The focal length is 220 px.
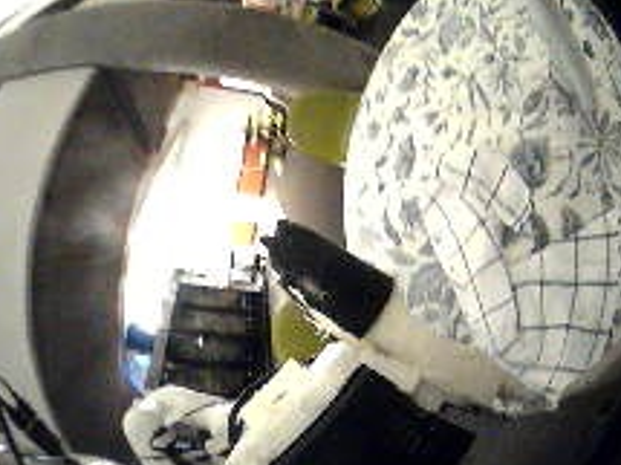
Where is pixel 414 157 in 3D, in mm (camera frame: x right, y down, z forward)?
(253, -172, 494)

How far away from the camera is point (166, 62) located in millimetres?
1031

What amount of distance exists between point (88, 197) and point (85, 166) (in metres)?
0.291

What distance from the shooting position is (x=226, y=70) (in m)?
1.227

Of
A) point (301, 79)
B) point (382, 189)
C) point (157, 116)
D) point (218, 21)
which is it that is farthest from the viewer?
point (157, 116)

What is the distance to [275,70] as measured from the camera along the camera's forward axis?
4.236ft

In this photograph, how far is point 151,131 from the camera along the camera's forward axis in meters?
1.898

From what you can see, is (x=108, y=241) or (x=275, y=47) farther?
(x=108, y=241)

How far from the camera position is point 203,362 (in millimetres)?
2864

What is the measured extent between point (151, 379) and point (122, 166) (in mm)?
2955

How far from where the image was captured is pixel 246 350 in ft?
10.783

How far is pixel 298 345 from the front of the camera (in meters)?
1.052

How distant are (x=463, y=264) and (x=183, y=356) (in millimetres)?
3751

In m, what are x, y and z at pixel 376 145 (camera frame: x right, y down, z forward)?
(0.207, -0.255, 0.633)

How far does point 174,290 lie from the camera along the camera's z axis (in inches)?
123.74

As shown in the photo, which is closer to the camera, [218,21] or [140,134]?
[218,21]

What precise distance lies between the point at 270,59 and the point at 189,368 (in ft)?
12.887

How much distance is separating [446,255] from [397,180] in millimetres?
255

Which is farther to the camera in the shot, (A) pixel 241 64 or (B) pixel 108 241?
(B) pixel 108 241

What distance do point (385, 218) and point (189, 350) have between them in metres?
3.585

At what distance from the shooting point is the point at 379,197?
60.4cm

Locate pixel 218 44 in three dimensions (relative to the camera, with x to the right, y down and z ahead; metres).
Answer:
(-0.546, -1.232, 1.044)

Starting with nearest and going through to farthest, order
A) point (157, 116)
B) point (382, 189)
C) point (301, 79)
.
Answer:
1. point (382, 189)
2. point (301, 79)
3. point (157, 116)
